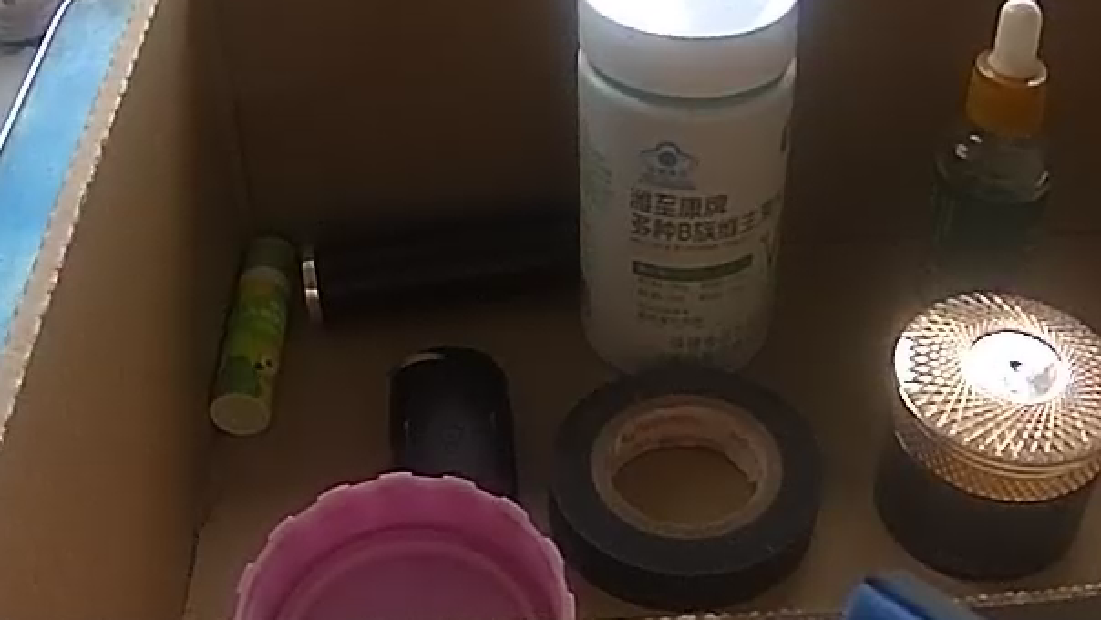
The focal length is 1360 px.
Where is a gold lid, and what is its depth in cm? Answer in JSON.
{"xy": [1007, 400], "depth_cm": 28.9}
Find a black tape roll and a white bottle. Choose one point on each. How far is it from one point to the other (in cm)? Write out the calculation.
Black tape roll: at (662, 564), depth ≈ 30.1 cm
White bottle: at (682, 20), depth ≈ 30.1 cm
Offset in the image plane ≈ 12.3 cm
Depth offset = 30.1 − 30.1 = 0.0 cm
Total distance = √(offset in the image plane² + depth offset²) = √(12.3² + 0.0²) = 12.3 cm
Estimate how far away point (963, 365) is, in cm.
29.9
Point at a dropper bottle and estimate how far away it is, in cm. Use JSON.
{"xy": [987, 177], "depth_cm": 33.7}
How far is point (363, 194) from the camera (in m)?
0.392
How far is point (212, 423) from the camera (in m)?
0.359
